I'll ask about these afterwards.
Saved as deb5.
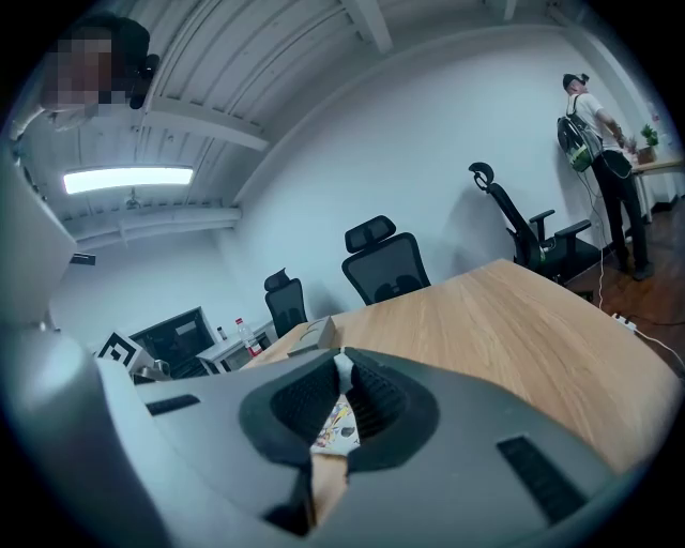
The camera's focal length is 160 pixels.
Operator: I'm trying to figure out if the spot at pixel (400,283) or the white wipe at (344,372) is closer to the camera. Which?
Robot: the white wipe at (344,372)
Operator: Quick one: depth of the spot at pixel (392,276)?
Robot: 1.05 m
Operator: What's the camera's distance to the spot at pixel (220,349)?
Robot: 1.46 m
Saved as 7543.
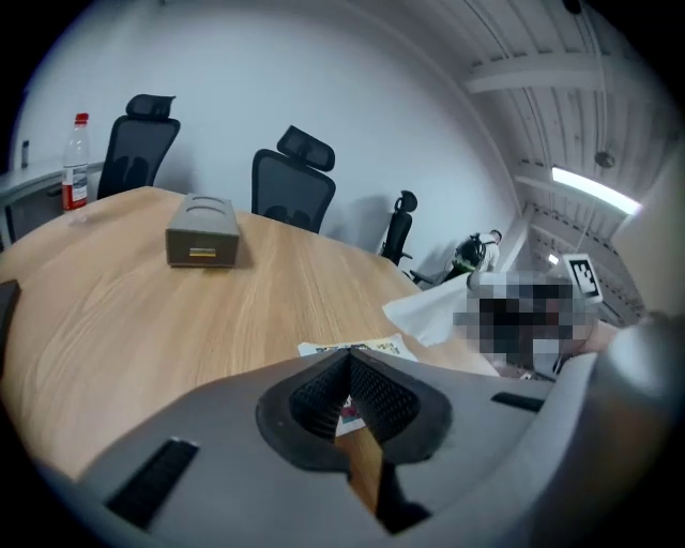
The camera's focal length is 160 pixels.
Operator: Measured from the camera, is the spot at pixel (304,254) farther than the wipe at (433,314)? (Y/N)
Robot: Y
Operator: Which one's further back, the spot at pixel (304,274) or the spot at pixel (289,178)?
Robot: the spot at pixel (289,178)
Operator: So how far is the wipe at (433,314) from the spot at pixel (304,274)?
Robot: 0.28 m
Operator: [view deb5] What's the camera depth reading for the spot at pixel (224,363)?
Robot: 1.90 m
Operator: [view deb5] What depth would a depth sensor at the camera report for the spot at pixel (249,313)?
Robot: 2.60 m
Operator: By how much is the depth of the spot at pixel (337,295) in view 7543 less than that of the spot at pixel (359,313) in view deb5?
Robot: 0.43 m
